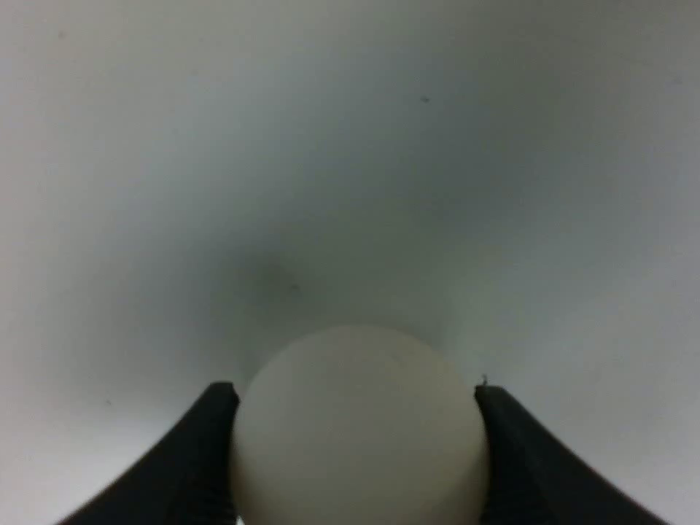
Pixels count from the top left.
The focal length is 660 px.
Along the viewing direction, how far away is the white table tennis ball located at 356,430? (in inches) The camera is 3.9 in from the white table tennis ball located at 356,430.
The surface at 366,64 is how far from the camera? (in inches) 5.1 in or so.
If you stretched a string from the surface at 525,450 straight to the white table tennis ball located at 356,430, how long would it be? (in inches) Close to 1.0 in.
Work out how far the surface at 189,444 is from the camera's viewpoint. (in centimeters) 9.2 cm or so.
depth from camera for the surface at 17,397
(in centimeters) Close to 13.0 cm.
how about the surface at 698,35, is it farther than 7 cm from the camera Yes
